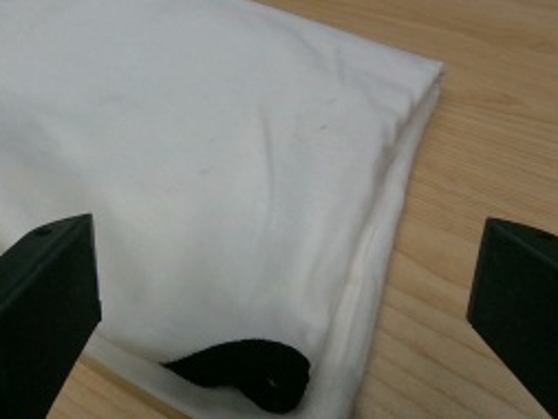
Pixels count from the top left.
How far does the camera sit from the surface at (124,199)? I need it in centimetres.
16.3 cm
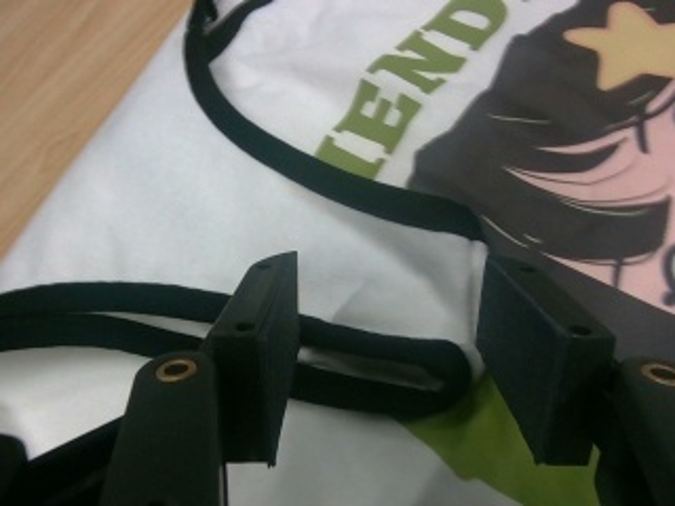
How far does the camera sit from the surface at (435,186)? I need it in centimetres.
12.9 cm
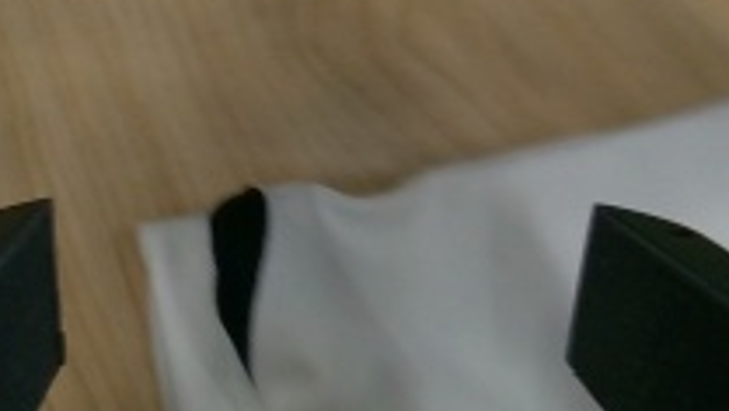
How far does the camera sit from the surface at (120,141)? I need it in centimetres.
16.7 cm
